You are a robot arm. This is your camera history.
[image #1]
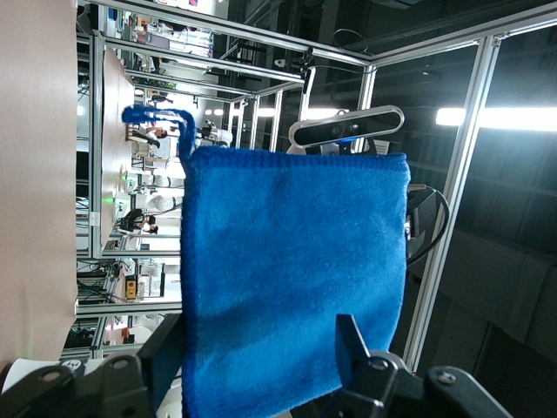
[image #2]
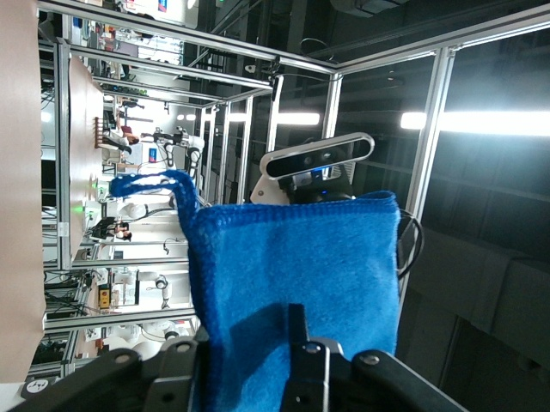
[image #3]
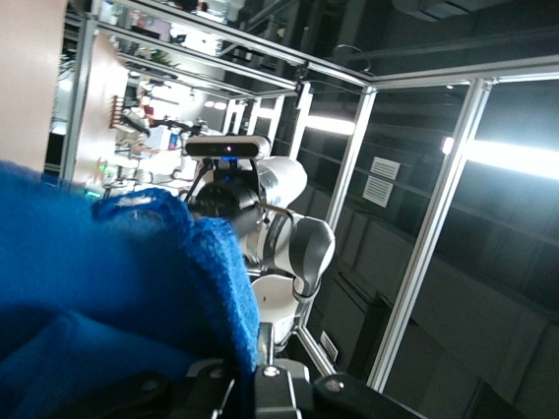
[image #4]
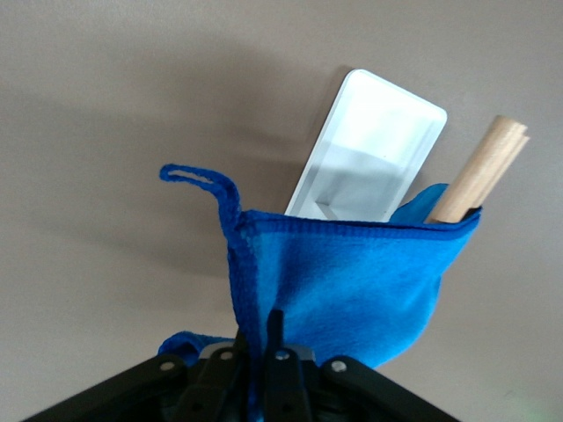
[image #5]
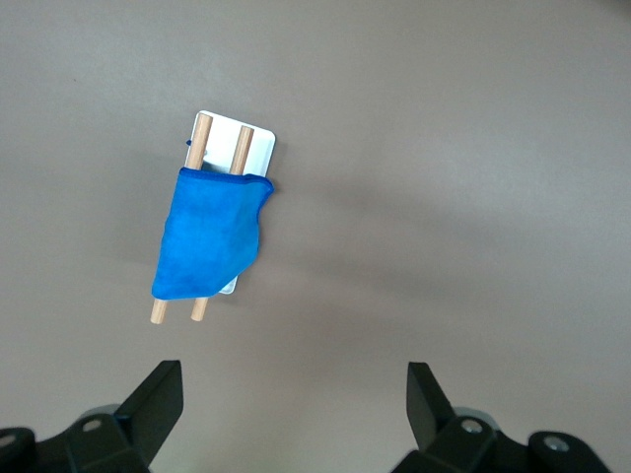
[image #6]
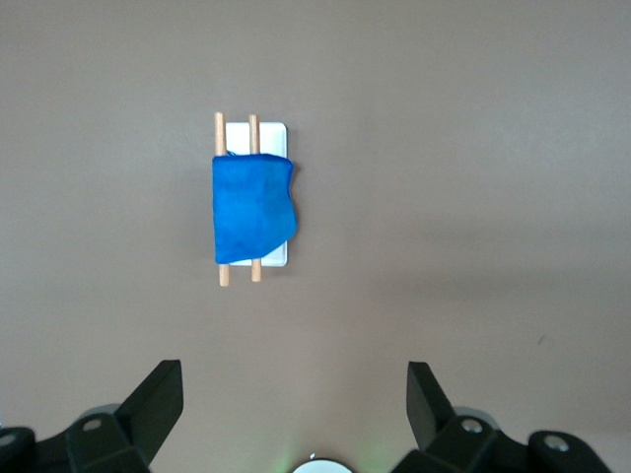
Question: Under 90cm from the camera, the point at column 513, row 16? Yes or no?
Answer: yes

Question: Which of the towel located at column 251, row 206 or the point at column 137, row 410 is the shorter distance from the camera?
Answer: point at column 137, row 410

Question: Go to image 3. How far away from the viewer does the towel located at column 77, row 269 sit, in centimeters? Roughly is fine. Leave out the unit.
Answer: 13

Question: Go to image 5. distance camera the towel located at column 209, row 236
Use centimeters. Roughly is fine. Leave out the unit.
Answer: 43

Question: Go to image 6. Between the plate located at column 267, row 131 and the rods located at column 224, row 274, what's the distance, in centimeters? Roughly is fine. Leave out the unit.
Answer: 25

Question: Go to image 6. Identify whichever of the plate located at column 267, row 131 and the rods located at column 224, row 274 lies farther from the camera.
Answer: plate

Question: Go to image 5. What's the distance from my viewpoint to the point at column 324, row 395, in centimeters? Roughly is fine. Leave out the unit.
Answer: 63

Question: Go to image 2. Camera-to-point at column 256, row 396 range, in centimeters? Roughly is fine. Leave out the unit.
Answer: 13

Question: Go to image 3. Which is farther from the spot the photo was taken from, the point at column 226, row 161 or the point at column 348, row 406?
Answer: point at column 226, row 161

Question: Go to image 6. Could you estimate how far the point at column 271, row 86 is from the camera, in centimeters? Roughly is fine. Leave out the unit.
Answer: 63

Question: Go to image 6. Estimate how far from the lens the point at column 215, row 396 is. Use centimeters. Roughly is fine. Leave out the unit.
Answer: 72

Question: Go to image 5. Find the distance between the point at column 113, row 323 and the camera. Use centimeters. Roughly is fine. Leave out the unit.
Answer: 57

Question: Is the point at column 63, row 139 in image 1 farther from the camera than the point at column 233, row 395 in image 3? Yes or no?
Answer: yes

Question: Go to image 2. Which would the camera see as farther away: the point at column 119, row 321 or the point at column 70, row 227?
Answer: point at column 70, row 227

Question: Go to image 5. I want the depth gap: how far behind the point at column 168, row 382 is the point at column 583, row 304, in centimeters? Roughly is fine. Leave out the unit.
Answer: 50

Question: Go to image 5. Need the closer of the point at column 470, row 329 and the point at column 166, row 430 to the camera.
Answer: point at column 166, row 430

